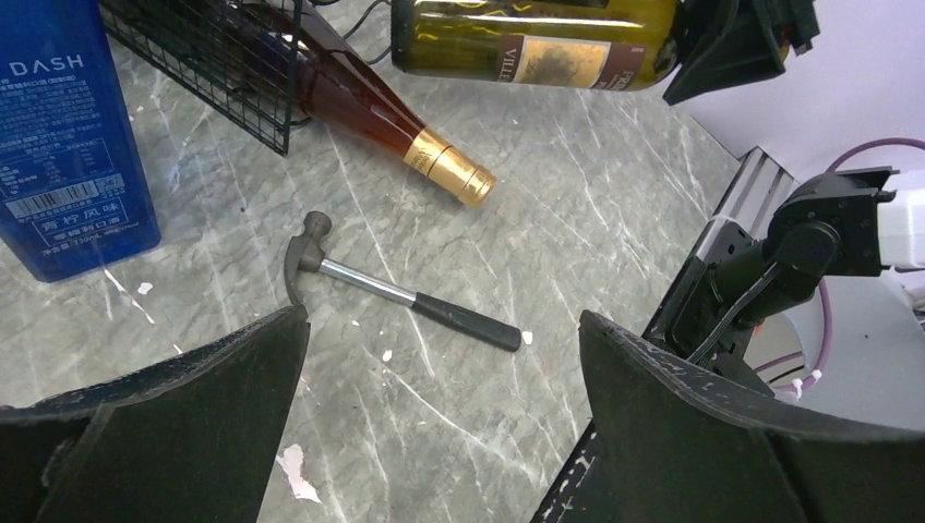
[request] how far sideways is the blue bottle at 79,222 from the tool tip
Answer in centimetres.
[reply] About 17.4 cm to the left, I think.
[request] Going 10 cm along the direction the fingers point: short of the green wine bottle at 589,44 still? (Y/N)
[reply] Y.
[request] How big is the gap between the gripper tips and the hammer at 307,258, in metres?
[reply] The hammer at 307,258 is 0.168 m away.
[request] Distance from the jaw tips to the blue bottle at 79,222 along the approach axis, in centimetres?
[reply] 7.0 cm or so.
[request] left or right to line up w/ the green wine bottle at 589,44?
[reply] From what I can see, right.
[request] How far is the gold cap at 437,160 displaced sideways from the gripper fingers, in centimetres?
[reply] Should be 1.2 cm to the left.
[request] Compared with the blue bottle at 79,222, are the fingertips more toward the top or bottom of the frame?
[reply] The fingertips are nearer the bottom of the frame than the blue bottle at 79,222.
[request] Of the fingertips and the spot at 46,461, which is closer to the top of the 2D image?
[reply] The fingertips are closer to the top edge than the spot at 46,461.
